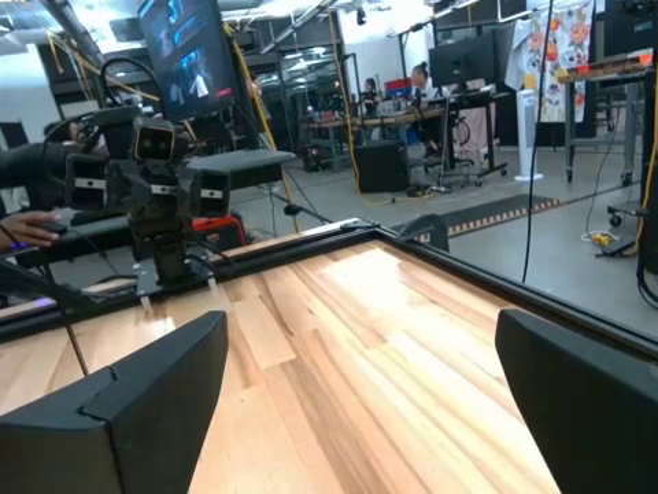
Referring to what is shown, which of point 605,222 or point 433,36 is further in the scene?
point 433,36

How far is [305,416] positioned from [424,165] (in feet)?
16.71

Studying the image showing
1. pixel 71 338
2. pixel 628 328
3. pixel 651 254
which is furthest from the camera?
pixel 651 254

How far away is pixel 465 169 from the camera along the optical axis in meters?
5.11

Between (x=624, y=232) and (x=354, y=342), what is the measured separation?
2974 mm

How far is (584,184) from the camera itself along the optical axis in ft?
13.31

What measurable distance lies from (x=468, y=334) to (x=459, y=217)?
3.50 metres

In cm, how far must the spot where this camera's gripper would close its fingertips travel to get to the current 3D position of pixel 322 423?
29.5

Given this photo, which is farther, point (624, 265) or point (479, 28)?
point (479, 28)

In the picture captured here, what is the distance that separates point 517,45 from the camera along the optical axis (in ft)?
17.28

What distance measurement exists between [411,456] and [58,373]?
0.44 meters

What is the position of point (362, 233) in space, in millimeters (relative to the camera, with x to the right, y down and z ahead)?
(62, -24, 828)

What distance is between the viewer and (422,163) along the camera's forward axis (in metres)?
5.26

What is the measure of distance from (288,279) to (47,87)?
5.48 m

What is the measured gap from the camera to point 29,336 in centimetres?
65.5

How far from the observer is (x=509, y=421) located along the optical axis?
34.1 centimetres

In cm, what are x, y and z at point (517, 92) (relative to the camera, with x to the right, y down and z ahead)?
(202.2, -165.4, 475.1)

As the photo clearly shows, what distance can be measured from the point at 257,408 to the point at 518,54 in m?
5.96

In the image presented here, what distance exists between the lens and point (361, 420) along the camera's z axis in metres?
0.37

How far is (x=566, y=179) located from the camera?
14.058 ft

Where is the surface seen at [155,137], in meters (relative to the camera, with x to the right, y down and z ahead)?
(-0.216, -0.136, 0.551)

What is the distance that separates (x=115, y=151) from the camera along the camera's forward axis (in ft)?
1.91

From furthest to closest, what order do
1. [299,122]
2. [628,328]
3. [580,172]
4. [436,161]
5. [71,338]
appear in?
[299,122] → [436,161] → [580,172] → [71,338] → [628,328]

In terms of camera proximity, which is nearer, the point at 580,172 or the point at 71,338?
the point at 71,338

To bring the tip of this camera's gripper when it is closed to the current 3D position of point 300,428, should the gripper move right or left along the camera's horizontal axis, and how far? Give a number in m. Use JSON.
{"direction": "left", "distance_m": 0.034}

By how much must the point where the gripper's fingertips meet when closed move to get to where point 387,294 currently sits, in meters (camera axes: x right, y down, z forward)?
(0.068, 0.044, 0.488)

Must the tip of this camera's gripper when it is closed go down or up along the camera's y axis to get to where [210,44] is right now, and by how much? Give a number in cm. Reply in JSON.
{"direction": "up", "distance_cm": 52.8}
